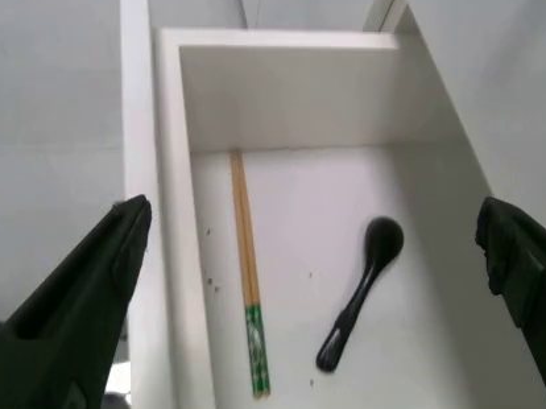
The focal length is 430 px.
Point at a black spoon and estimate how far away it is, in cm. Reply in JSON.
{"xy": [384, 234], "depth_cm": 39.6}
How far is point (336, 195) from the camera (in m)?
0.43
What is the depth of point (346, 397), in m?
0.35
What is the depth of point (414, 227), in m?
0.41
